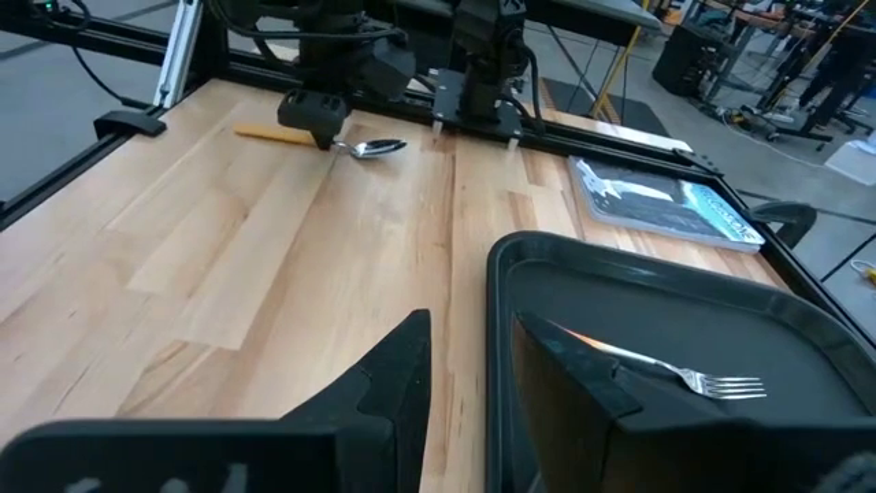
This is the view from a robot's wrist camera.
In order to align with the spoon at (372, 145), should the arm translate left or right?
left

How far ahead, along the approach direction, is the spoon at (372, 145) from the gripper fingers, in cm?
42.8

